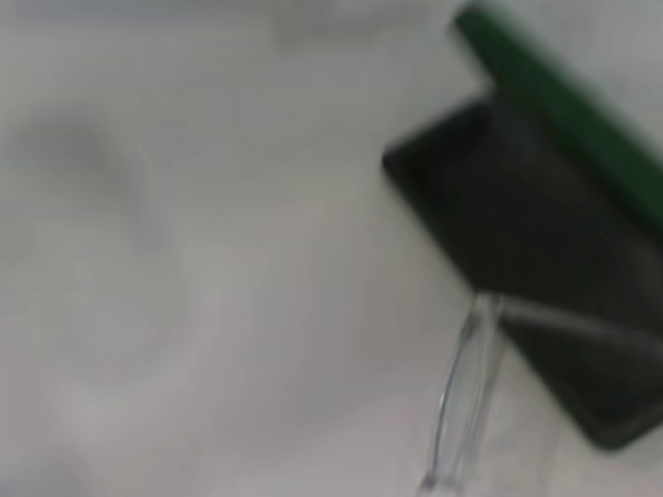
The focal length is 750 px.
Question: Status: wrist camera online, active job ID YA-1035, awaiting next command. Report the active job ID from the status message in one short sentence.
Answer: The active job ID is YA-1035.

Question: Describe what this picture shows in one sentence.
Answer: A blurry close-up shows an open dark case with a green lid on a pale surface, with a clear, thin-framed object in front of it.

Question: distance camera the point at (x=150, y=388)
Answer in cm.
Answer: 32.6 cm

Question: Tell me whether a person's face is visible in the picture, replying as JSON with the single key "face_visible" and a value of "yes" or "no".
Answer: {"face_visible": "no"}

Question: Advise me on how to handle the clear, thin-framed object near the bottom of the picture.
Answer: Grip it gently, since it looks thin and transparent and could be easy to bend or break.

